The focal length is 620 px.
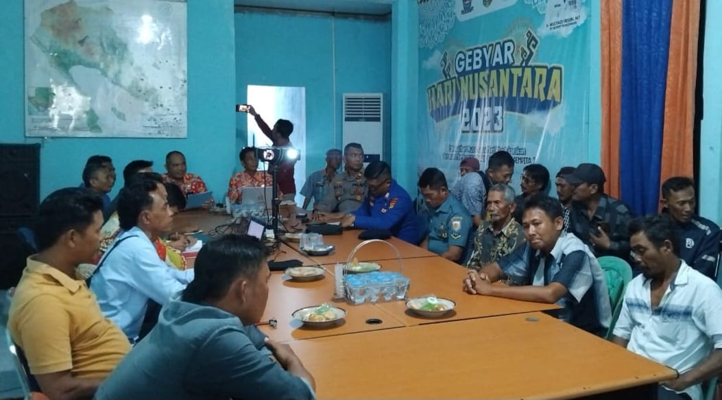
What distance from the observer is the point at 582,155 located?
4430mm

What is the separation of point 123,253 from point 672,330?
213cm

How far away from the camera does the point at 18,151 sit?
5.52m

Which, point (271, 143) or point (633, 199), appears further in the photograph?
point (271, 143)

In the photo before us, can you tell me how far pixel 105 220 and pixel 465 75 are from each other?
3650 mm

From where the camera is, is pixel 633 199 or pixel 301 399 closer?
pixel 301 399

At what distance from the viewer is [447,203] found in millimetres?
4105

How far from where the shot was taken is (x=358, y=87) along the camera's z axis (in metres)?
7.94

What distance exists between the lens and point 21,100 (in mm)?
5840

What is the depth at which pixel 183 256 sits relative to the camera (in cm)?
352

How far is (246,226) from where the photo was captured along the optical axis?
4.27 meters

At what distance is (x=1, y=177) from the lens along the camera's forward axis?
17.9ft

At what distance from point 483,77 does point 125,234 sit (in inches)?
155

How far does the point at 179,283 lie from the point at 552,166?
10.4 feet

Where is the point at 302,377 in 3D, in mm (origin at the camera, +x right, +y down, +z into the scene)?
(-165, 496, 1726)

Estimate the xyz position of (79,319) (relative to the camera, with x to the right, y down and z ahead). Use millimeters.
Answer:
(-839, 356, 1844)

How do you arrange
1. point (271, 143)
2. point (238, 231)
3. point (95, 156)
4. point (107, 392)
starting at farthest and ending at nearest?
1. point (271, 143)
2. point (95, 156)
3. point (238, 231)
4. point (107, 392)

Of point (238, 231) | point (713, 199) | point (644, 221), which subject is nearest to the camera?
point (644, 221)

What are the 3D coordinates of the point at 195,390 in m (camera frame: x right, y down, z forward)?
(-0.40, 0.46, 1.50)

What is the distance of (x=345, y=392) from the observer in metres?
1.74

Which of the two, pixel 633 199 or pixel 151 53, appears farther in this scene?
pixel 151 53

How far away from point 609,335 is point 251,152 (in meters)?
4.31

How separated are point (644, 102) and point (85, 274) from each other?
3399 mm
